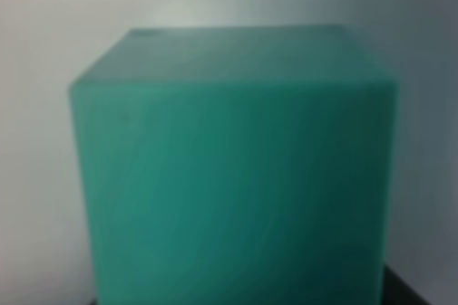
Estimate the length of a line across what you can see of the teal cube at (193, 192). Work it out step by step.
Real size ~ 3.9 cm
Edges: (84, 192), (386, 192)
Apparent size = 386 - 84 = 302 px
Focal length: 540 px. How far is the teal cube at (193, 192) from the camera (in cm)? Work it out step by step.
Depth = focal length * real size / apparent size = 540 * 3.9 / 302 = 7.0 cm
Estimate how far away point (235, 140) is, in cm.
6.7
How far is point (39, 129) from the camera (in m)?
0.105
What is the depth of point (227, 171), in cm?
6.9
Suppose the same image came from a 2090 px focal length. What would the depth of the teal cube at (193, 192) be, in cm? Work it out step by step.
Depth = focal length * real size / apparent size = 2090 * 3.9 / 302 = 27.0 cm
